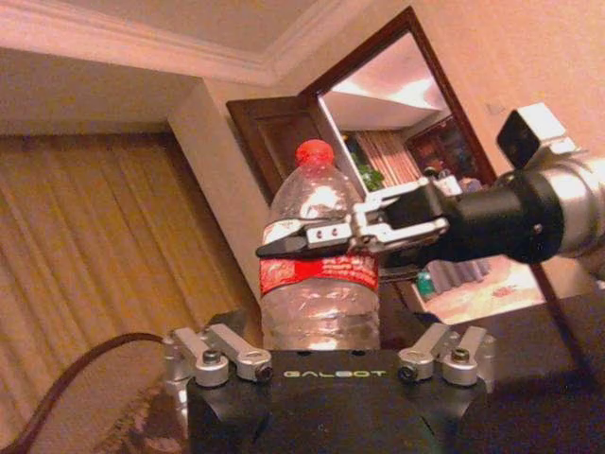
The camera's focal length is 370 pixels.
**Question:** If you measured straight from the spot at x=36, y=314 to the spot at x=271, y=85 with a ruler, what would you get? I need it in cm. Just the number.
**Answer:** 182.9

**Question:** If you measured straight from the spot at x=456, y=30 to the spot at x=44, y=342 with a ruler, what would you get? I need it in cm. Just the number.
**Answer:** 239.2

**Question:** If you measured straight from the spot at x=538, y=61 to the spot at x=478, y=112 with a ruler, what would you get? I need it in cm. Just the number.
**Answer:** 30.9

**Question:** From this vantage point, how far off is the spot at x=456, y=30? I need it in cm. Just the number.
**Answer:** 183.2

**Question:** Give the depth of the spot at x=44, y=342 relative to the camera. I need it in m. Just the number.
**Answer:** 1.580

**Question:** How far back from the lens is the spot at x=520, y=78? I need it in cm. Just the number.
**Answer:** 171.5

